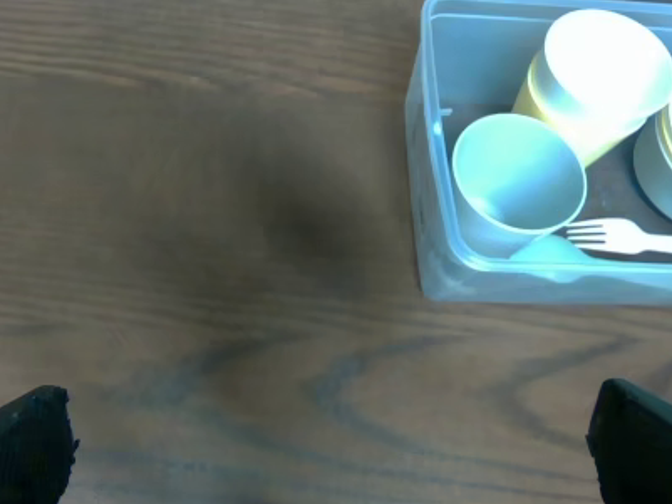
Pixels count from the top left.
Along the gripper's pointing direction, the slim white plastic fork lies ahead of the fingertips by 25.9 cm.
The left/right gap between the gripper fingers and the slim white plastic fork measures 20.1 cm right.
